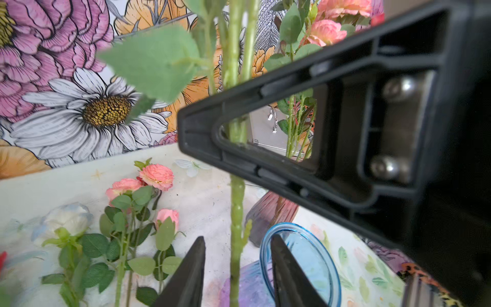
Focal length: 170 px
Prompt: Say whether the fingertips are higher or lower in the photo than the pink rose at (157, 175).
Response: lower

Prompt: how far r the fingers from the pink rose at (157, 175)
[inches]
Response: 14.1

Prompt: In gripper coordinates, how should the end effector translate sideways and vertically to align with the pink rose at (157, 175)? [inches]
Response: left 7.5, then down 5.6

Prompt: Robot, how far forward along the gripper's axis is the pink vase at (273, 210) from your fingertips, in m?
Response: 0.224

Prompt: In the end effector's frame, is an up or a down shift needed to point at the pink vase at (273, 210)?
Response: down

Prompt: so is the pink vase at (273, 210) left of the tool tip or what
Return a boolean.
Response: false

